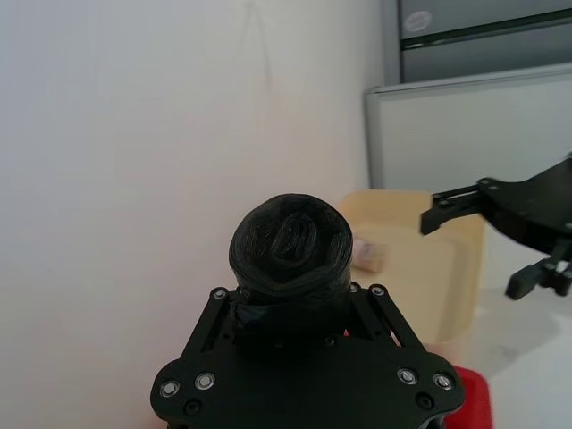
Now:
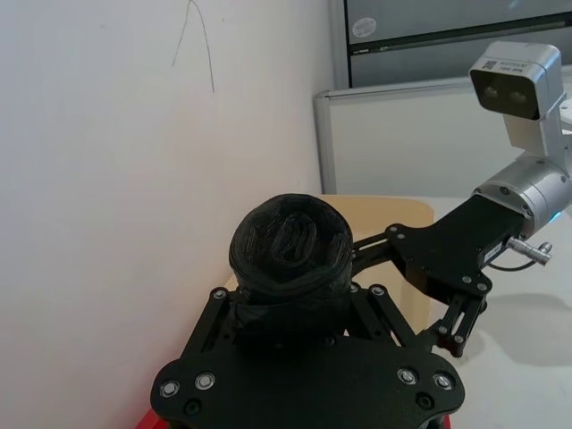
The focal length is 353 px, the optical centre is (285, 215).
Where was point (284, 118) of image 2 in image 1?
[334, 114]
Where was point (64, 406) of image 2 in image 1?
[136, 367]
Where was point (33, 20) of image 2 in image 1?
[120, 31]
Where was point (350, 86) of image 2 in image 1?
[402, 81]
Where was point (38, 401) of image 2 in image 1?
[116, 359]
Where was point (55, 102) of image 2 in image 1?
[134, 101]
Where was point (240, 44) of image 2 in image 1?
[293, 43]
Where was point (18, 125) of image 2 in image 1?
[106, 121]
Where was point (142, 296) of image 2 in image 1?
[201, 277]
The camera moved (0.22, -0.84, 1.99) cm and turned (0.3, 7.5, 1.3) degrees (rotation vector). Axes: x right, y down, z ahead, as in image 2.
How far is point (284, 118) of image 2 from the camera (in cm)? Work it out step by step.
Match in image 1: (334, 114)
Lens distortion: small
Corrected for the turn = (334, 114) rotated by (-0.3, -7.5, -1.3) degrees = (285, 116)
Shift in y = 116 - 118 = -2 px, too small to triangulate
Estimated depth ≈ 70.2 cm
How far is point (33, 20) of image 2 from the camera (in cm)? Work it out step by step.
Match in image 1: (120, 31)
Lens distortion: small
Corrected for the turn = (120, 31) rotated by (-0.3, -7.5, -1.3) degrees = (56, 24)
Shift in x = 56 - 33 = 23 px
Pixels from centre = 56 - 285 = -229 px
Depth = (focal length × move right - pixels from centre × move ahead) / shift = (353 × 0.22 - (-229) × 1.99) / 23 = (77.66 - (-455.71)) / 23 = 533.37 / 23 = 23.2 cm
